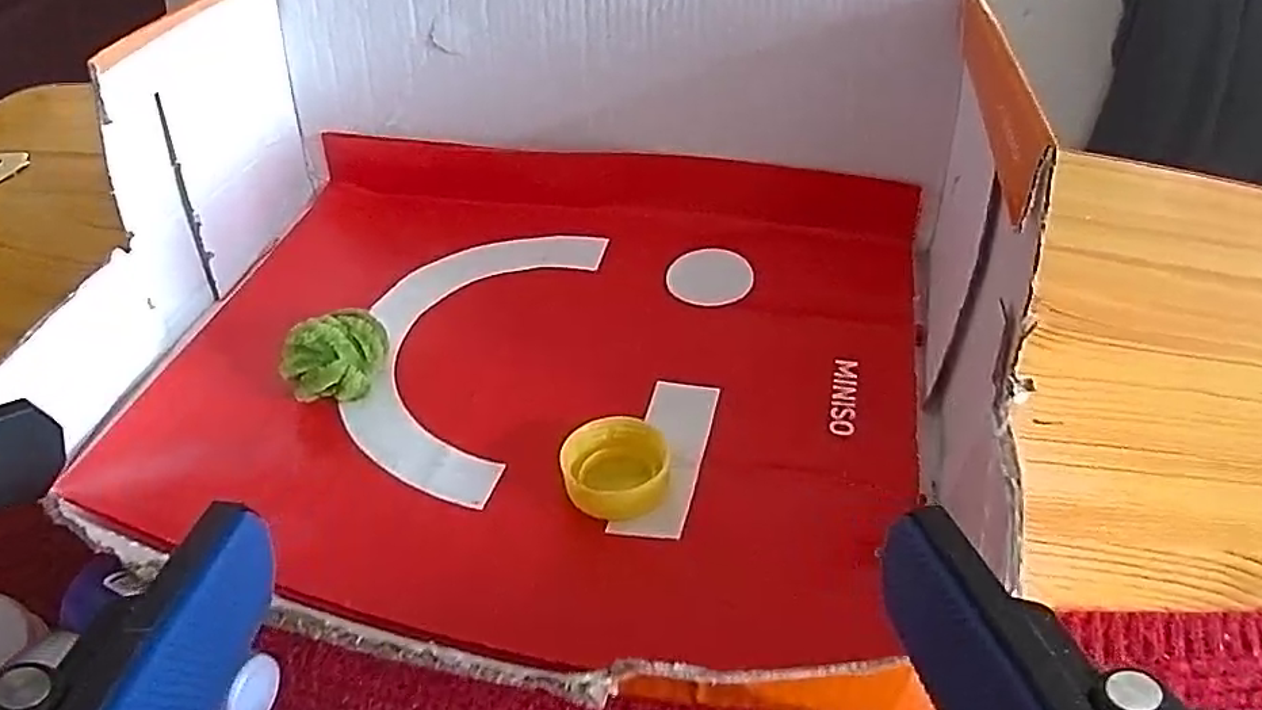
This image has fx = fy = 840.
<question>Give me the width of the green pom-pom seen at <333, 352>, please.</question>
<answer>0.035 m</answer>
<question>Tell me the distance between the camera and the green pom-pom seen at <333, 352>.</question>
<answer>0.258 m</answer>
